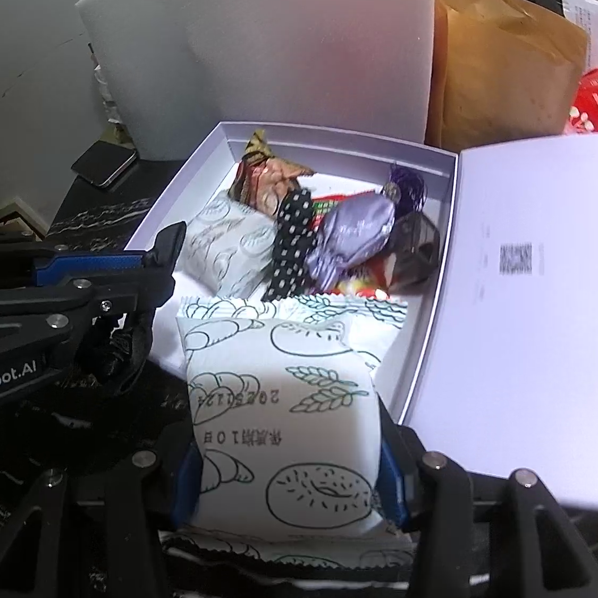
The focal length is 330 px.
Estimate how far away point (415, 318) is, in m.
0.218
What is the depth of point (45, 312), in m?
0.090
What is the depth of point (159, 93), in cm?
25.8
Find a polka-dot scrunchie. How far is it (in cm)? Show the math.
Position in the image: (293, 242)
Edge pixels: (274, 243), (310, 248)
Span in the image = √((310 - 274)² + (248 - 243)²) = 36 px
Actual span ≈ 2.6 cm
Depth = focal length · actual span / span in the image = 330 · 2.6 / 36 = 23.8 cm
